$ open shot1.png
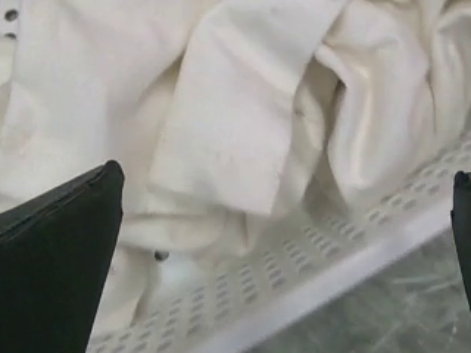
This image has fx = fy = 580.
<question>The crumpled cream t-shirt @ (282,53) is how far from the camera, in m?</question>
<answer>0.206 m</answer>
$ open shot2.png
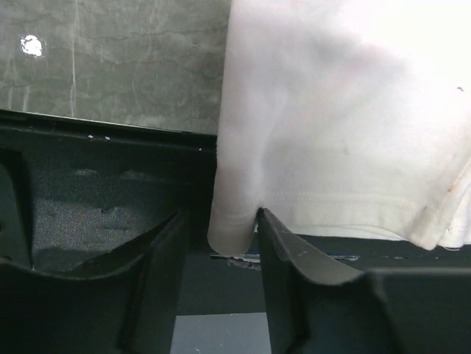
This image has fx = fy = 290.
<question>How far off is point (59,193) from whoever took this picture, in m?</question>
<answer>0.132 m</answer>
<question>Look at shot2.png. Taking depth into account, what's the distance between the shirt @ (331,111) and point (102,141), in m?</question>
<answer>0.104 m</answer>
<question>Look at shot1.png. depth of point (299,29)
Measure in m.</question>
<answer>0.200 m</answer>
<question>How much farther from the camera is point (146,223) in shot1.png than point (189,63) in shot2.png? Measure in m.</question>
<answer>0.119 m</answer>
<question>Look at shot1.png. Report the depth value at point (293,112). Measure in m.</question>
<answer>0.217 m</answer>
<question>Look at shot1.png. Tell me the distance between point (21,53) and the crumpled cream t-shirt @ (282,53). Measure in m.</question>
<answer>0.087 m</answer>
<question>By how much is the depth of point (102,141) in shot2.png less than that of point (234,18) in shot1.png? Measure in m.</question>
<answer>0.084 m</answer>
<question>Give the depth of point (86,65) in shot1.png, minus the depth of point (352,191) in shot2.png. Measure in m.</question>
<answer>0.042 m</answer>
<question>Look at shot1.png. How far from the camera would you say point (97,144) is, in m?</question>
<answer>0.204 m</answer>
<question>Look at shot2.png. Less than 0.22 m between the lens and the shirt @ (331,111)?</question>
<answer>Yes</answer>
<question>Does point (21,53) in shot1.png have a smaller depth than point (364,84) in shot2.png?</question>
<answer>No</answer>
